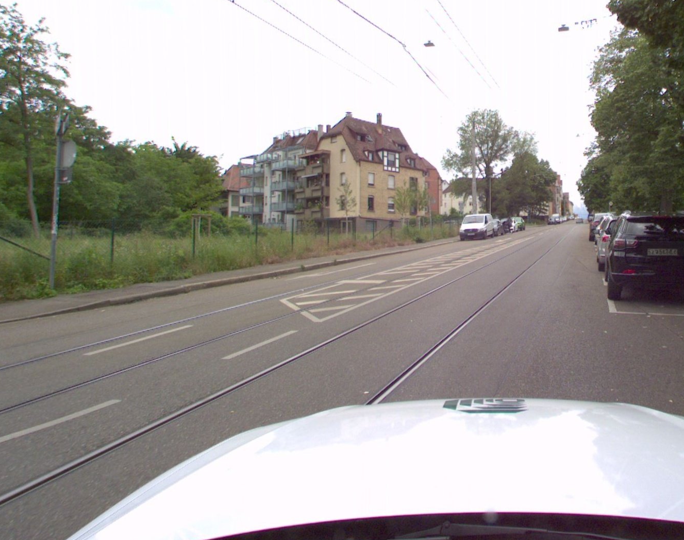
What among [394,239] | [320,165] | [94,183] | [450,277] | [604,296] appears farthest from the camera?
[320,165]

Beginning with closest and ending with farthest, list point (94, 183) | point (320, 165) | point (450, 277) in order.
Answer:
point (450, 277), point (94, 183), point (320, 165)

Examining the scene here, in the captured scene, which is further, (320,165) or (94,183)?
(320,165)

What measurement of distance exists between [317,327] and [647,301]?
554 centimetres

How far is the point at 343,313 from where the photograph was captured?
27.8 feet

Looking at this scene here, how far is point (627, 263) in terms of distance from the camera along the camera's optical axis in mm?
7535

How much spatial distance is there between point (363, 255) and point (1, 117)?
2995 cm

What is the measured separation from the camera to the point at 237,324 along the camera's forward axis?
8281 millimetres

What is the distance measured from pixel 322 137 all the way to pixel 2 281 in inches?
2372

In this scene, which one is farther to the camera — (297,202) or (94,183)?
(297,202)

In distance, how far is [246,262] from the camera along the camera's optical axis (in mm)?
17404

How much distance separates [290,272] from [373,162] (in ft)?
166

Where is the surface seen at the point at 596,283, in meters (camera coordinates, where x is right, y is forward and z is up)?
(5.51, 10.05, -0.37)

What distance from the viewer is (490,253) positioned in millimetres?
19903

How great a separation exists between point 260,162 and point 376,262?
64670 millimetres

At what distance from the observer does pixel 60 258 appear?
1277 centimetres

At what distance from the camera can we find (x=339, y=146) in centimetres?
6657

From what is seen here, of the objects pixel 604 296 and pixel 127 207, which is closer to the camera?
pixel 604 296

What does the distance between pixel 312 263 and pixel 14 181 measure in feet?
150

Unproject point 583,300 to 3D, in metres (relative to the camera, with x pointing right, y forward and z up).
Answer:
(4.25, 8.23, -0.59)

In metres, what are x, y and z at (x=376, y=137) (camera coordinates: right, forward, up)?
(4.99, 69.35, 18.19)

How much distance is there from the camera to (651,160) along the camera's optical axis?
1776cm

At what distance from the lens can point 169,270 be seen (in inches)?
586
